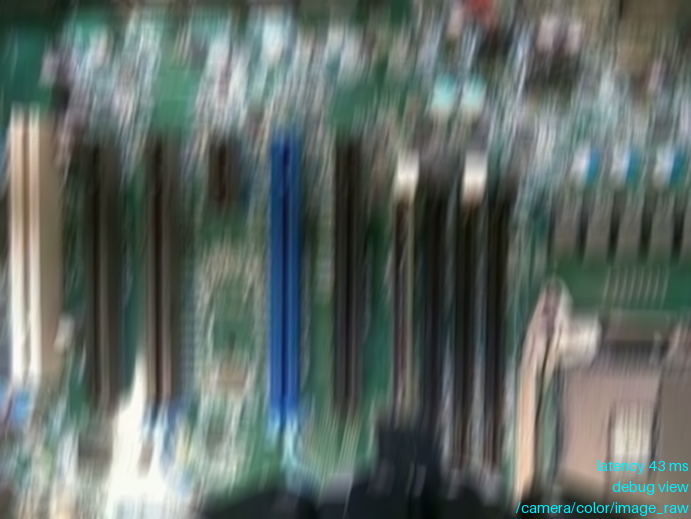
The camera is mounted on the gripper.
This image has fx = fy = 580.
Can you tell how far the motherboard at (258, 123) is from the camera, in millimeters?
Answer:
194 mm
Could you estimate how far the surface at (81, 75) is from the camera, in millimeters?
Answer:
197 mm
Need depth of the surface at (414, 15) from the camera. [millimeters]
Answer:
191 mm
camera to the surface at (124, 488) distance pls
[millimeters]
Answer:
201 mm
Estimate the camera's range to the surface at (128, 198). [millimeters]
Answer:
198 mm
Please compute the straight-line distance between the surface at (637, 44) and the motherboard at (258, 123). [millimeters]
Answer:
128 mm
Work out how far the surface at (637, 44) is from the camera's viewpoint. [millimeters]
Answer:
189 mm
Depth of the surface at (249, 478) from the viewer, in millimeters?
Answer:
199 mm
